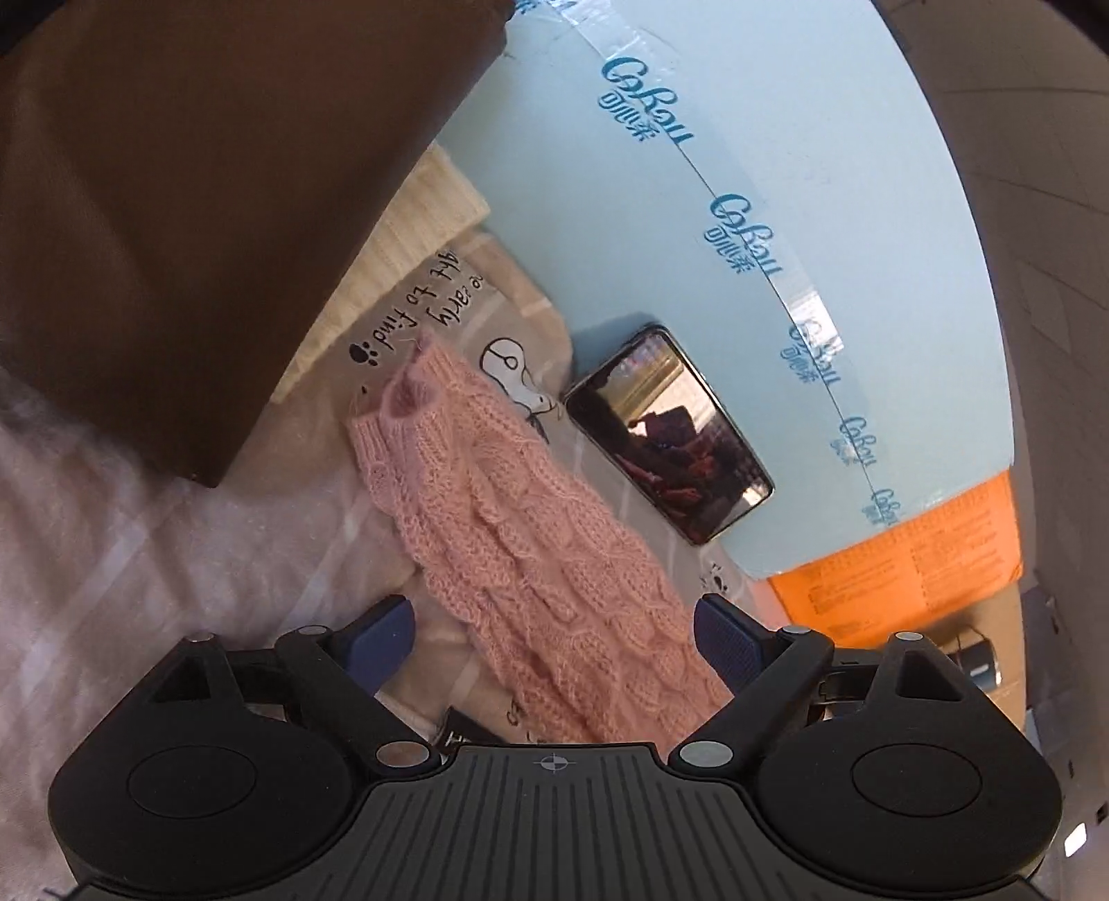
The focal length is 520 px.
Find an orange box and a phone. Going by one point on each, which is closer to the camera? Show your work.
Orange box: pixel (956, 555), depth ≈ 42.7 cm
Phone: pixel (644, 408), depth ≈ 30.2 cm
Compare the depths: 30.2 < 42.7
Answer: phone
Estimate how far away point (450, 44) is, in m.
0.123
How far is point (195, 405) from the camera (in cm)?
9.6
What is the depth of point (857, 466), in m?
0.340
